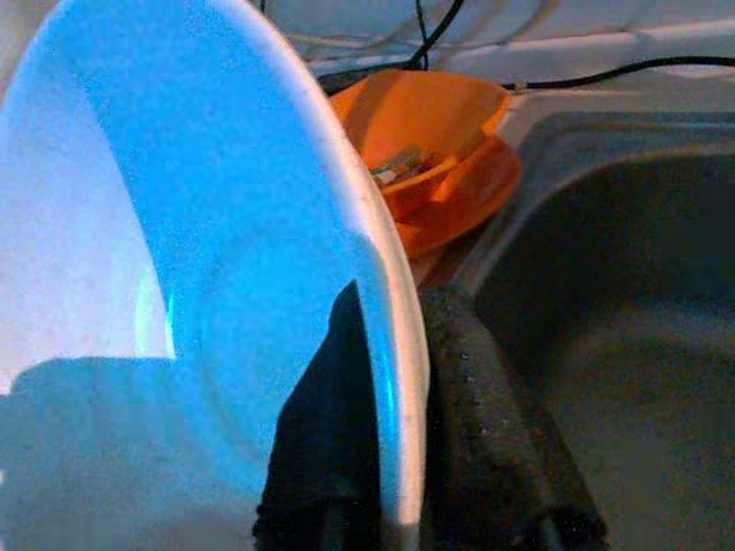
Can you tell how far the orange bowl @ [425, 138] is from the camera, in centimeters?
I'd estimate 37.9 cm.
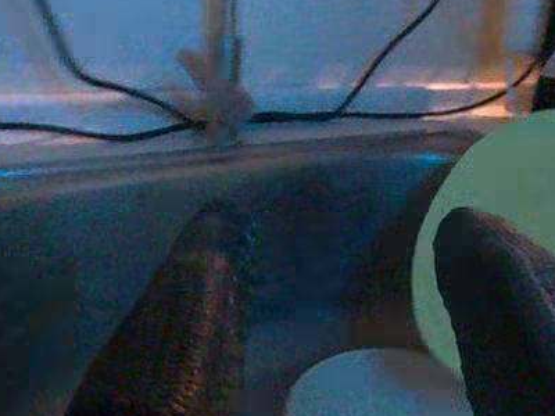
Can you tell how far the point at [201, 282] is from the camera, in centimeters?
I'd estimate 7.4 cm.
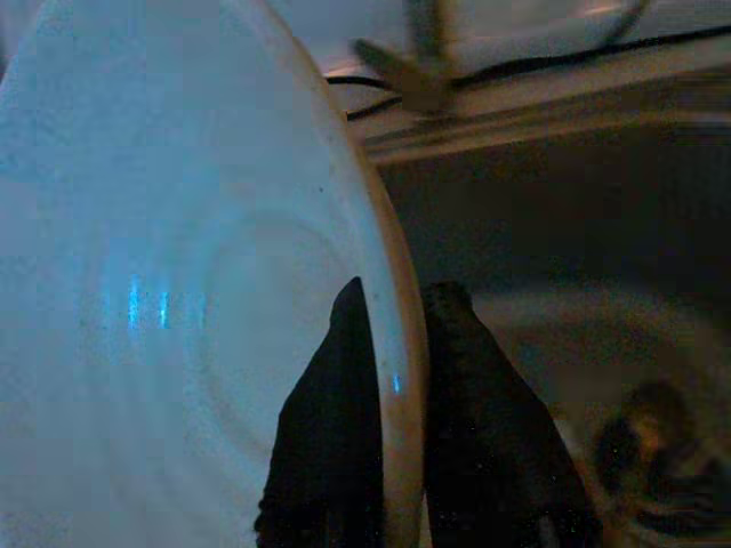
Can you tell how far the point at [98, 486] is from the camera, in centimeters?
I'd estimate 14.4 cm.
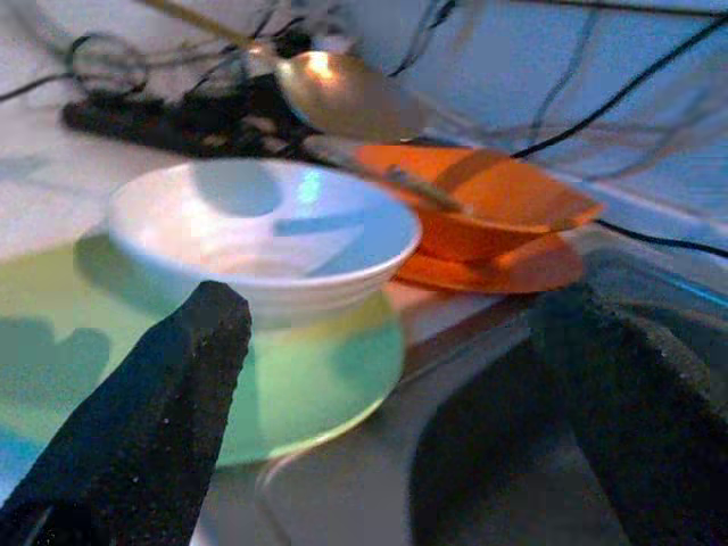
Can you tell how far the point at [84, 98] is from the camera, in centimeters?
I'd estimate 61.5 cm.
